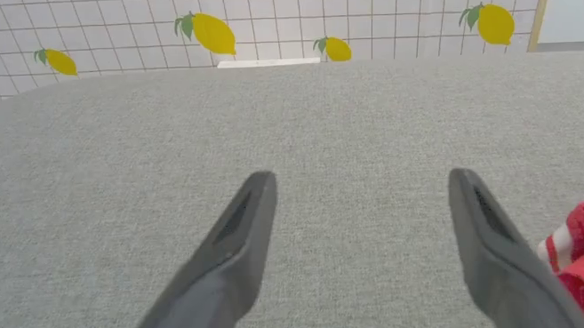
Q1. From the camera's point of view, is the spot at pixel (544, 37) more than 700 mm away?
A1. Yes

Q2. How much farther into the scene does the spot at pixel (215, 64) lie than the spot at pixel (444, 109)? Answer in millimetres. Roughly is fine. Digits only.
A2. 666

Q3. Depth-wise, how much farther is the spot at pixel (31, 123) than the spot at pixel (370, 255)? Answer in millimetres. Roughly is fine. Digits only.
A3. 173

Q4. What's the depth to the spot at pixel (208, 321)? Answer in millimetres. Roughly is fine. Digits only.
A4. 73

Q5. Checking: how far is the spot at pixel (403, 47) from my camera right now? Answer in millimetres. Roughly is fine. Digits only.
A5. 917

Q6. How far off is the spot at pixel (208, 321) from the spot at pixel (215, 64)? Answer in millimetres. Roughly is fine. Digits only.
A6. 959

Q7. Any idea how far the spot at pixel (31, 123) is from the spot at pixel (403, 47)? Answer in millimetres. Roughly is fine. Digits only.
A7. 733

